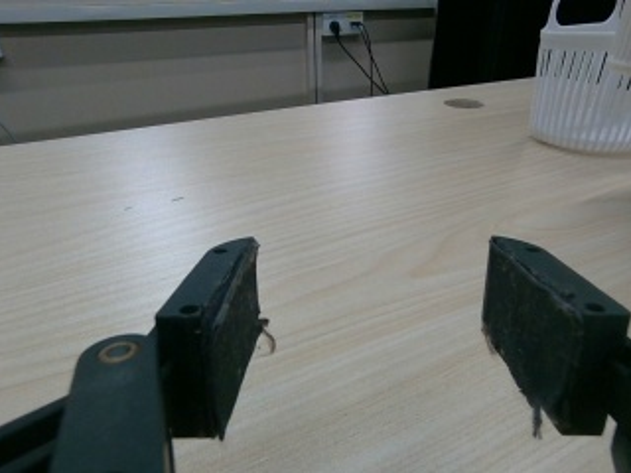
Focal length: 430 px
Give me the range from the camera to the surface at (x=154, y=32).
138.6 cm

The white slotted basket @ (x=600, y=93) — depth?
33.8 cm

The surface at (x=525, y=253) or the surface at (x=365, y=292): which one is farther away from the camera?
the surface at (x=365, y=292)

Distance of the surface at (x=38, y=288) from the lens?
22.4 cm

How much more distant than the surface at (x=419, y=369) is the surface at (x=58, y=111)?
120.9 cm

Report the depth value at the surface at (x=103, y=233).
27.1 cm

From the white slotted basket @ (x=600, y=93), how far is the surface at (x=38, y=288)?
41.8 cm

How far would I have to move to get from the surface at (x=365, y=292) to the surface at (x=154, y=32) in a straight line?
145.8 cm

